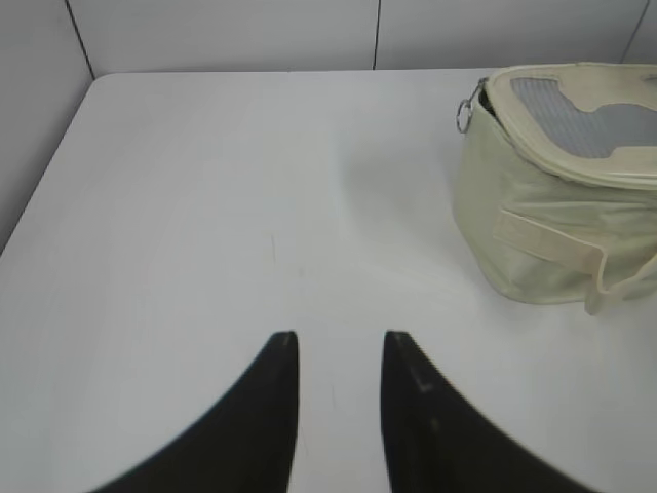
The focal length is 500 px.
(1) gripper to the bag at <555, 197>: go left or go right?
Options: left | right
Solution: right
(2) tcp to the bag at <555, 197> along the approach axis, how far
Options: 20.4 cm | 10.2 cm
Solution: 20.4 cm
